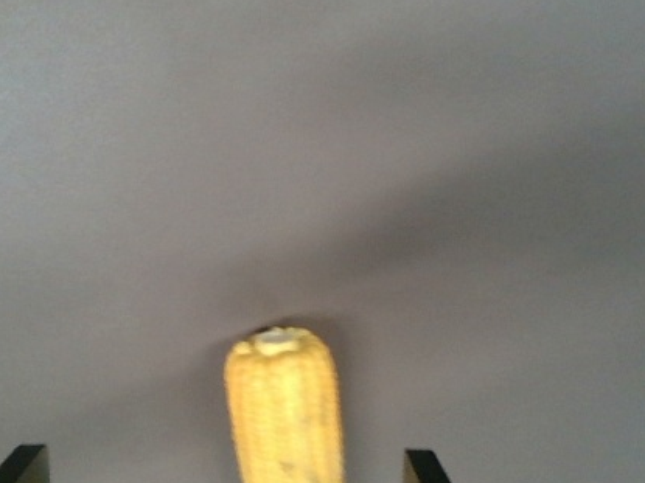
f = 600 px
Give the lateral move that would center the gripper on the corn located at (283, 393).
right 1.7 centimetres
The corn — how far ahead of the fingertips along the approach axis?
9.6 centimetres
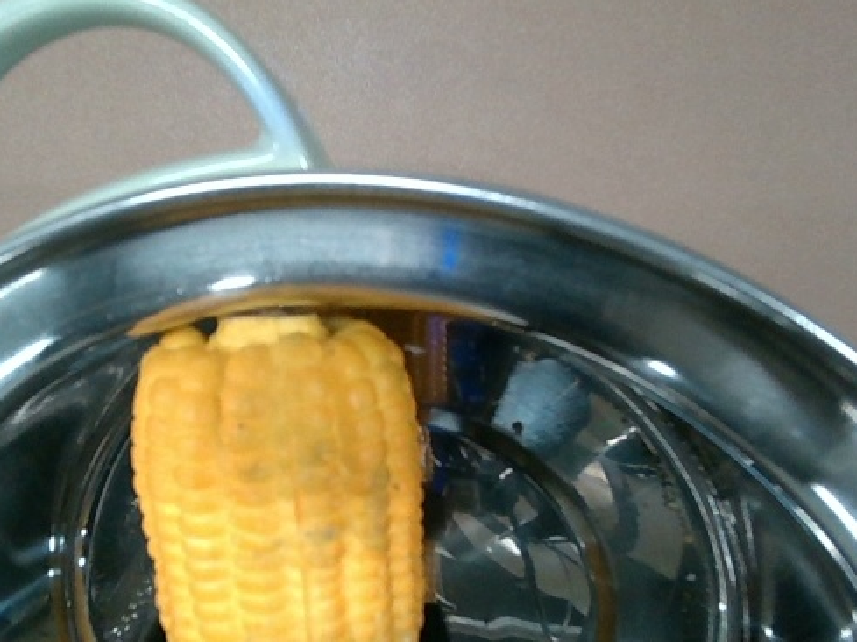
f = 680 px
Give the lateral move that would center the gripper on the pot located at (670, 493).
right 8.7 centimetres
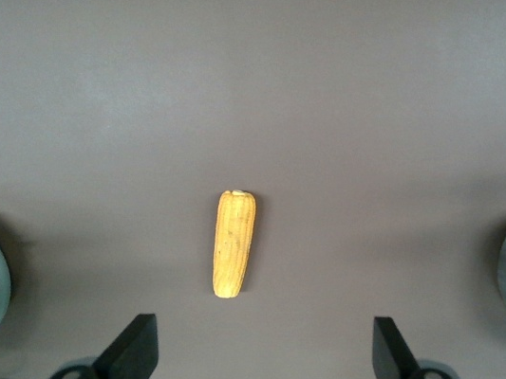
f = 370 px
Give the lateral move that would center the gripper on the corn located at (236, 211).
left 6.0 centimetres
